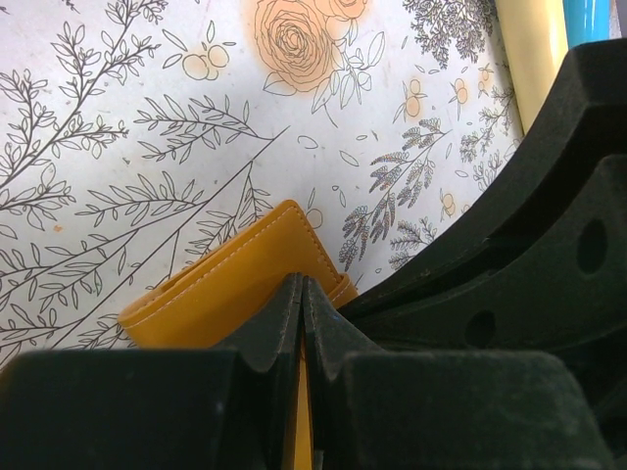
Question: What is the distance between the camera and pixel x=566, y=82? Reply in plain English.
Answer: The distance from the camera to pixel x=566, y=82 comes out to 0.072 m.

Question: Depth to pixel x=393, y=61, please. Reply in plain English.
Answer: The depth at pixel x=393, y=61 is 0.197 m.

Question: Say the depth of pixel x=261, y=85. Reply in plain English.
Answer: The photo places pixel x=261, y=85 at a depth of 0.154 m.

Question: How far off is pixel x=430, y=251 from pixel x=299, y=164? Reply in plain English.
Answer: In the real scene, pixel x=299, y=164 and pixel x=430, y=251 are separated by 0.076 m, point to point.

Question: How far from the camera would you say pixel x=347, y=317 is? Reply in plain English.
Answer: Pixel x=347, y=317 is at a depth of 0.139 m.

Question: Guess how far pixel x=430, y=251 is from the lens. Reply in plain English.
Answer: In camera coordinates, pixel x=430, y=251 has a depth of 0.112 m.

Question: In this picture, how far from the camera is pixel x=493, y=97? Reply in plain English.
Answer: The camera sees pixel x=493, y=97 at a depth of 0.252 m.

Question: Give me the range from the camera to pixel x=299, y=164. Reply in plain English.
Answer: The depth of pixel x=299, y=164 is 0.167 m.

